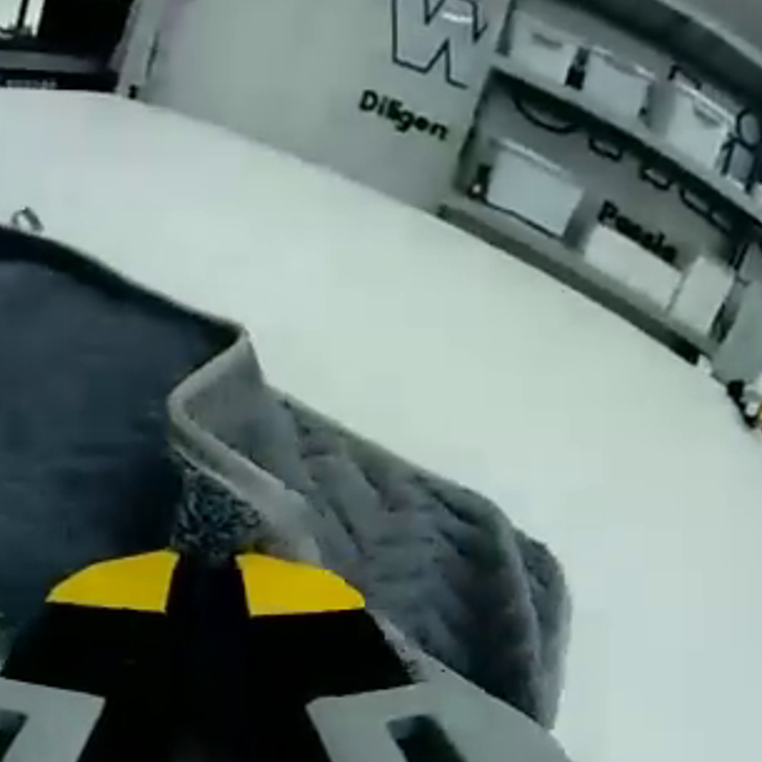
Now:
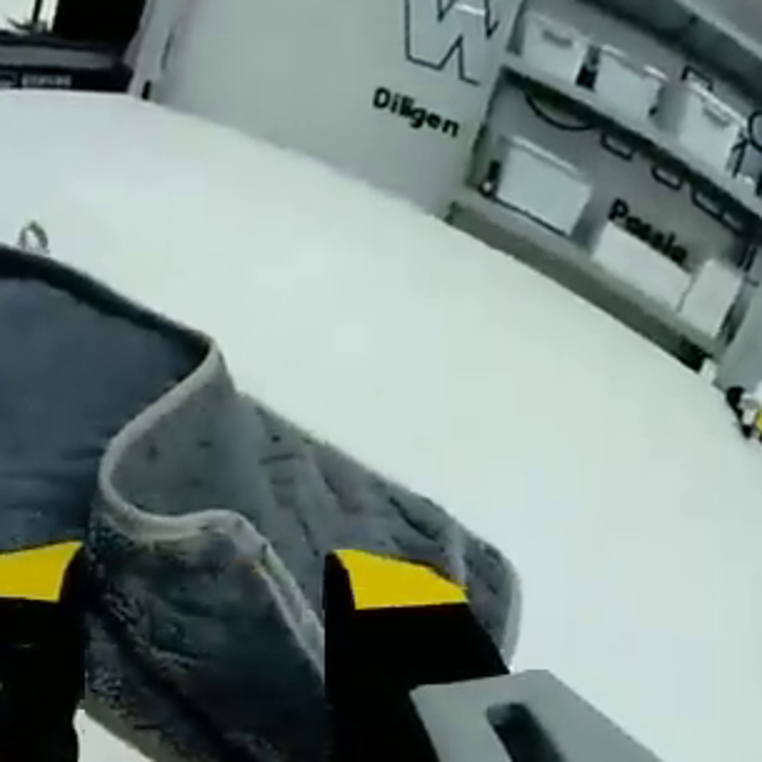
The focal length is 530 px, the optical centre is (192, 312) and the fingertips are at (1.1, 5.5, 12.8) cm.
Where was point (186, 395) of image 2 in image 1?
[210, 384]
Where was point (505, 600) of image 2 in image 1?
[556, 595]
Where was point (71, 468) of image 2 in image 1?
[87, 465]
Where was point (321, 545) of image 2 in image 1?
[366, 543]
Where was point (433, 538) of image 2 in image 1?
[485, 530]
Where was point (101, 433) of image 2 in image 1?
[122, 425]
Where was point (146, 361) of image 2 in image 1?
[160, 348]
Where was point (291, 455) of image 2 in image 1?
[325, 451]
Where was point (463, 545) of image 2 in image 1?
[513, 539]
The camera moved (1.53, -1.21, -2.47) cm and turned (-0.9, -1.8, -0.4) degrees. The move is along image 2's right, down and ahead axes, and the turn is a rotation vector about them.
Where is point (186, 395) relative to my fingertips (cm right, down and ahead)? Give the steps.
Same point in image 1: (210, 384)
Lens distortion: small
Without the rotation = (210, 384) rotated by (0.9, 1.8, 0.4) degrees = (226, 376)
Shift in x = 226 − 186 = 40 px
Pixels from centre = 226 − 192 = 34 px
Depth = (focal length × move right − pixels from centre × move ahead) / shift = (530 × 1.53 − 34 × (-2.47)) / 40 = (810.9 − (-83.98)) / 40 = 894.88 / 40 = 22.4 cm
Right of the camera = (x − centre x) × depth / focal length = (186 − 192) × 22.4 / 530 = -0.3 cm
Down from the camera = (y − centre y) × depth / focal length = (395 − 312) × 22.4 / 530 = 3.5 cm
From the fingertips = (right, down, depth) − fingertips = (-0.3, 3.5, 22.4) − (1.1, 5.5, 12.8) = (-1.4, -2.0, 9.6) cm
Between the fingers? no
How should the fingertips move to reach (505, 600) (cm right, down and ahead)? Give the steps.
Same point in image 1: (556, 595)
Lens distortion: too large to triangulate
Depth ≈ 17.3 cm
Right of the camera ≈ 13.4 cm
Down from the camera ≈ 12.4 cm
From the fingertips = (right, down, depth) − fingertips = (13.4, 12.4, 17.3) − (1.1, 5.5, 12.8) = (12.3, 6.9, 4.5) cm
Between the fingers? no
